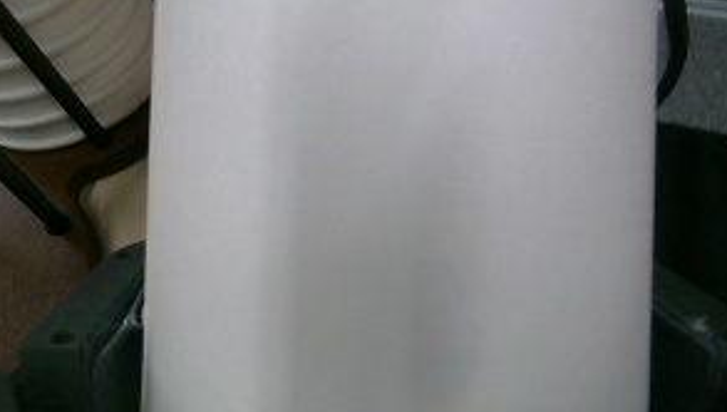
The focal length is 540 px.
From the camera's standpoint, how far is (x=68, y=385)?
0.06 meters

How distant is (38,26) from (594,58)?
6.32 inches

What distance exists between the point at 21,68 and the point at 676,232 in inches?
10.94

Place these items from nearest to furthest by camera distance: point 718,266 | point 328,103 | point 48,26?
point 328,103
point 48,26
point 718,266

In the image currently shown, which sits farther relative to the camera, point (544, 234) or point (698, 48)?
point (698, 48)

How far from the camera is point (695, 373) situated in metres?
0.07

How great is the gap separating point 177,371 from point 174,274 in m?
0.01

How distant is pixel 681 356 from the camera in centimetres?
6.9

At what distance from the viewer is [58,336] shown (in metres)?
0.06

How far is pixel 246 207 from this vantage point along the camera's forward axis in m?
0.06

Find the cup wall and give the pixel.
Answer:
(398, 234)

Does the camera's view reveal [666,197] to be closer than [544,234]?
No

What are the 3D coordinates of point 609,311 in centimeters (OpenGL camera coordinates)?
(2.7, -1.2, -6.2)

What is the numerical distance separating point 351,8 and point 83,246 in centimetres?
16.1

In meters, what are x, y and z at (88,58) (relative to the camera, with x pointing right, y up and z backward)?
(-0.093, 0.050, -0.176)

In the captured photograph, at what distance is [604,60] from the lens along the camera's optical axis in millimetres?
61

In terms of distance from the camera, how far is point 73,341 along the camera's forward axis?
0.201 feet

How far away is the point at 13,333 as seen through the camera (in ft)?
0.53
